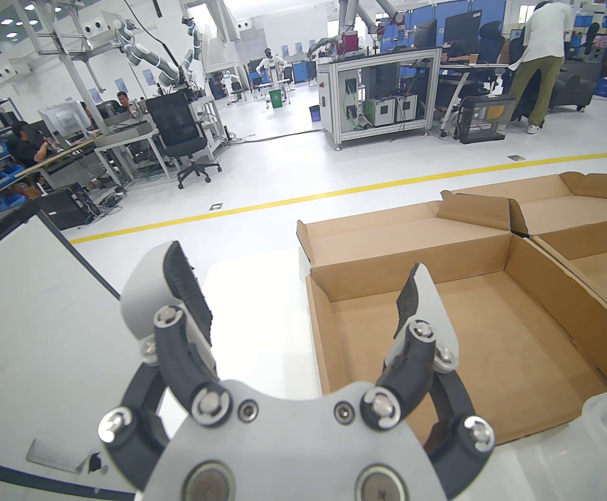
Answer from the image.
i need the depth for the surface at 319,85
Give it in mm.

2996 mm.

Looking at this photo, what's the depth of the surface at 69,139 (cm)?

315.8 cm.

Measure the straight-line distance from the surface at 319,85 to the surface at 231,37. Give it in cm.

390.4 cm.

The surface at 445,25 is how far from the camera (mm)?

2450 mm.

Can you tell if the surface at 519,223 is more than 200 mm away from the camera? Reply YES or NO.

YES.

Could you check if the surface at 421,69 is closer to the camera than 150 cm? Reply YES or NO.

NO.

